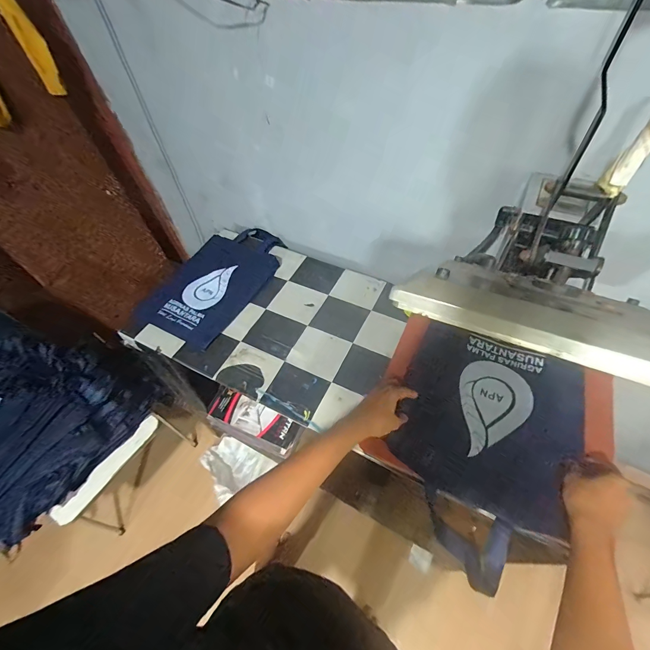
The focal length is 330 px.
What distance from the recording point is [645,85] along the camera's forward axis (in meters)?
0.551

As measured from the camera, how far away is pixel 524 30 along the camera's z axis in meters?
0.582

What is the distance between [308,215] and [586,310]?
39.71 inches

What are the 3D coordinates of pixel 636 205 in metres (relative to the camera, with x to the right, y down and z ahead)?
(0.665, -0.256, 0.705)

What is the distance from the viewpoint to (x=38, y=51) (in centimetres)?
125.0

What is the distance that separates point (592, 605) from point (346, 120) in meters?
1.203

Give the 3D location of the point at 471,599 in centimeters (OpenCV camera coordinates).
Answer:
(53.2, 99.8, 119.9)

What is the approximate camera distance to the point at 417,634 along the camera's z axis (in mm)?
1174

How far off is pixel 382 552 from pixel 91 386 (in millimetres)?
1191

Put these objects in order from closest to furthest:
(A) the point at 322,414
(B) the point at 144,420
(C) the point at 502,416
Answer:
(C) the point at 502,416
(A) the point at 322,414
(B) the point at 144,420

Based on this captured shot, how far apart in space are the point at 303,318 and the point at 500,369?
0.528m

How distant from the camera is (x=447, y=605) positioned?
1206 mm

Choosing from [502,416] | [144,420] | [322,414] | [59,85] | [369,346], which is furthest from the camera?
[59,85]

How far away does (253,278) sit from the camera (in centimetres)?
106.5

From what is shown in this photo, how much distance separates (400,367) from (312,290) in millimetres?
434

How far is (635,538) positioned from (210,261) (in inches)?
75.83

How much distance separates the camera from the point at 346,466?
3.615 feet

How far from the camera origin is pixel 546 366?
63.9 centimetres

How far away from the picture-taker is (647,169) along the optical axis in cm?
66.2

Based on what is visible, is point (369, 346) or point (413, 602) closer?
point (369, 346)

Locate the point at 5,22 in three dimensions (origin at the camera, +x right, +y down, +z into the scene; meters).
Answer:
(-1.045, -0.987, 1.078)

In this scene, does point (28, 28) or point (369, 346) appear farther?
point (28, 28)

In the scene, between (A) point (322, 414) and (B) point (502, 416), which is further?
(A) point (322, 414)
